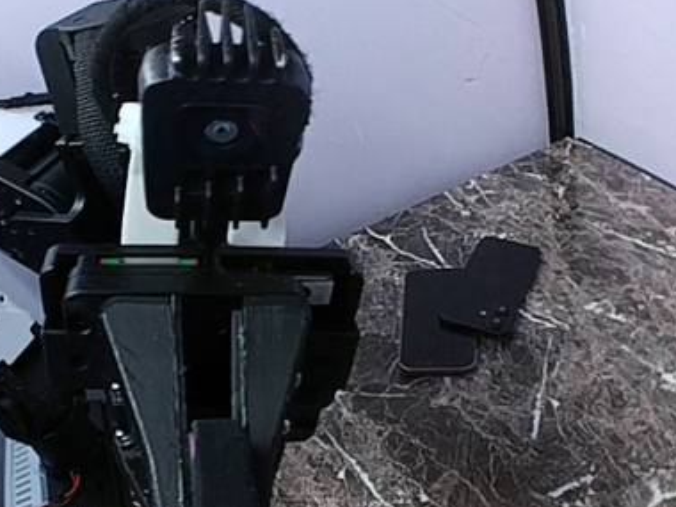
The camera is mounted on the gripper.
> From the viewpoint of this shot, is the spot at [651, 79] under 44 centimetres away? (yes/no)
No
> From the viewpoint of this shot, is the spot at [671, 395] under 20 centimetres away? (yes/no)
No
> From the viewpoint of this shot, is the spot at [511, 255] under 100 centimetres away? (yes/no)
Yes
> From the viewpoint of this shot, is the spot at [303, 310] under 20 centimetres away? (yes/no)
Yes
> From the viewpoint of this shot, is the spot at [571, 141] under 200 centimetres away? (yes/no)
Yes
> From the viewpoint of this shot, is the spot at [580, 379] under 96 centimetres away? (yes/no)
Yes
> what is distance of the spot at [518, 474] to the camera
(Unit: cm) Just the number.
43.6
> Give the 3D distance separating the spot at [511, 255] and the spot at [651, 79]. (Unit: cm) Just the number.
31.7
